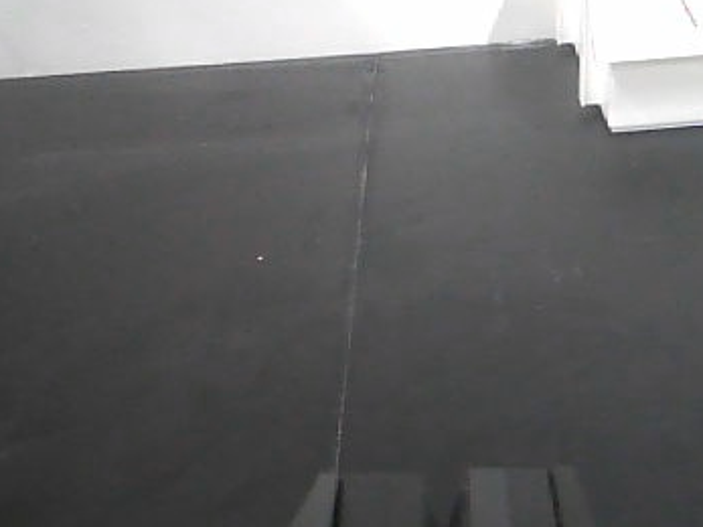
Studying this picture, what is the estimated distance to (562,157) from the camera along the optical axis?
59.0 cm

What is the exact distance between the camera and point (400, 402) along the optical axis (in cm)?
39.9

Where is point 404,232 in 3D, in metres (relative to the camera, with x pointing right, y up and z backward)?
(0.028, 0.017, -0.528)

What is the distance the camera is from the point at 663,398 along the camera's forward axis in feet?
1.249

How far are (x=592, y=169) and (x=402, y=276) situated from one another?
0.509 ft

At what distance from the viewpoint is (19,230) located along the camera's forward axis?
580 mm

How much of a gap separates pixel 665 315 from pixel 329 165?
0.832 feet

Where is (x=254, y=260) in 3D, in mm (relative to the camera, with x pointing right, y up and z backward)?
(-49, 2, -518)

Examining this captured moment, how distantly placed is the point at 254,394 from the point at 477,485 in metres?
0.317

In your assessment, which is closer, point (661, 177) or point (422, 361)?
point (422, 361)

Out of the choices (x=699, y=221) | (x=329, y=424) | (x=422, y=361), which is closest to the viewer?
(x=329, y=424)

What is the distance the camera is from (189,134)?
2.243ft

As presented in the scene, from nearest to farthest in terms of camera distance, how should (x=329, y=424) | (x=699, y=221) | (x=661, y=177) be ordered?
(x=329, y=424)
(x=699, y=221)
(x=661, y=177)

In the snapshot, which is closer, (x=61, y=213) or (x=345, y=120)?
(x=61, y=213)

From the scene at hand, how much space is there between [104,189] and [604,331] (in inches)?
12.99

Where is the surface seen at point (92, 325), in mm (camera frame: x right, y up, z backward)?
(-120, -29, -479)

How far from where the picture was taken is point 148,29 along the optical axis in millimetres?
812

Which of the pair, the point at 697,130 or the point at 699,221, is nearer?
the point at 699,221

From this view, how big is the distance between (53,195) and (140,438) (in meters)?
0.261

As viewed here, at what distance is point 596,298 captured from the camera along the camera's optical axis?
0.449 metres

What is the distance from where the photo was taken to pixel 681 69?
58.0 cm

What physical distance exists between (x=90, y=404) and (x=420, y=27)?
477 mm

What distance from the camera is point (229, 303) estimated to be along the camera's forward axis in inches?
19.02
